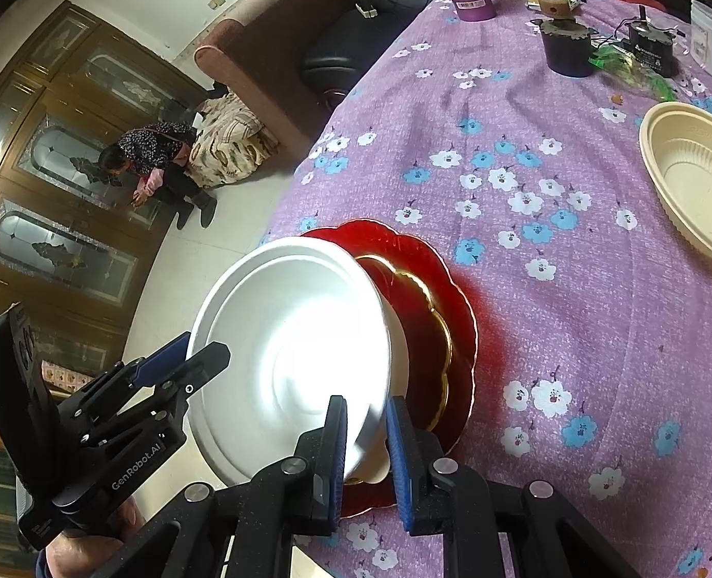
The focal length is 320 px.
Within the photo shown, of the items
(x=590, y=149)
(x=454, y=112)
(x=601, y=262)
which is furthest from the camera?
(x=454, y=112)

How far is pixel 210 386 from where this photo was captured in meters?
0.18

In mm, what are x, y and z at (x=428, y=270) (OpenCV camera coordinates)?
(44, -12, 192)

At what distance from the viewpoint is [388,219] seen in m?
0.26

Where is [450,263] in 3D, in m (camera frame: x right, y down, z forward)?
(0.069, -0.020, 0.223)

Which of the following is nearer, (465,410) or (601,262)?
(465,410)

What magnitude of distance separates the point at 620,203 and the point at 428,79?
256 millimetres

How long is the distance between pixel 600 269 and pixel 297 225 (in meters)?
0.28

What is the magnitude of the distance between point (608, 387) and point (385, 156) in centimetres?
27.0

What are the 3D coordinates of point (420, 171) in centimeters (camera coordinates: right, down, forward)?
(5.7, -10.6, 26.7)

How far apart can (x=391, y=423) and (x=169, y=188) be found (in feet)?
8.51

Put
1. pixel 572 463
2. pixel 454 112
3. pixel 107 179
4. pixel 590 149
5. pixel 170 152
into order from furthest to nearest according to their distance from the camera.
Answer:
pixel 107 179 > pixel 170 152 > pixel 454 112 > pixel 590 149 > pixel 572 463

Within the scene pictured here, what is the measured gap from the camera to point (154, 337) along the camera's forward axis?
2.06 metres

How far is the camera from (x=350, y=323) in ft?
0.58

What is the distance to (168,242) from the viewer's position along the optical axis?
8.090 feet

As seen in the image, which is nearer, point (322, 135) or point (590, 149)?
point (590, 149)

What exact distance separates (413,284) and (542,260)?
0.313 feet

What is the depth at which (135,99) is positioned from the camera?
196.9 centimetres

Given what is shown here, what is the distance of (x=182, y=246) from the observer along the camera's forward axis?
225.4 centimetres

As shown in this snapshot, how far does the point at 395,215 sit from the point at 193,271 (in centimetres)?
209.8

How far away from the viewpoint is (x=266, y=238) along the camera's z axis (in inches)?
13.29

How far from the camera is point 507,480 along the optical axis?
5.95 inches
